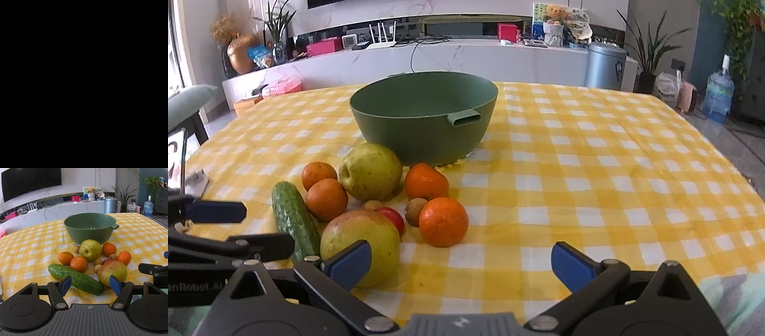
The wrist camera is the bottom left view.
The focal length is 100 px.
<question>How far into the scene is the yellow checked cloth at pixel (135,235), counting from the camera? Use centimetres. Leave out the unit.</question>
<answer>40.7</answer>
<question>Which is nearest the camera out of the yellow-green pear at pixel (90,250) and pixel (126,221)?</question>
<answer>yellow-green pear at pixel (90,250)</answer>
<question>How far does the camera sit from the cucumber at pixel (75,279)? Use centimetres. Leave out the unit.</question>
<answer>20.1</answer>
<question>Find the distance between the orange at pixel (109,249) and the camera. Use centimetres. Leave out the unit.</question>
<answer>28.1</answer>
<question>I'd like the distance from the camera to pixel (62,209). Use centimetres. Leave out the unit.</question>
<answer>159.1</answer>
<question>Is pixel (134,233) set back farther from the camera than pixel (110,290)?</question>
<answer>yes</answer>
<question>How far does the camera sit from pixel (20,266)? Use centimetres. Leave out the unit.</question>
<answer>28.4</answer>
